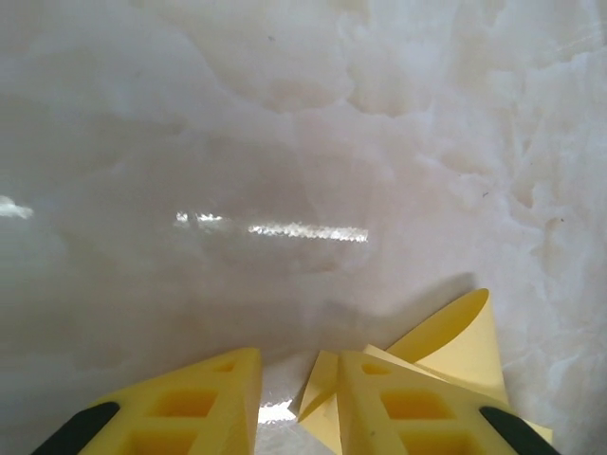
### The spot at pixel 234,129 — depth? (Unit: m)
0.084m.

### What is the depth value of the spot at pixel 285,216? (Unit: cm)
9.3cm.

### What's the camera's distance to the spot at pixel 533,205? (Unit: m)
0.138m.

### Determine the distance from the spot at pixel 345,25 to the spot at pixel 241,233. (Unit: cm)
5.9cm.

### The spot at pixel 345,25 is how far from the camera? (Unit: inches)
3.7in.

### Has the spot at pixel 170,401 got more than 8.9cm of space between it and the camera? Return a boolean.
False

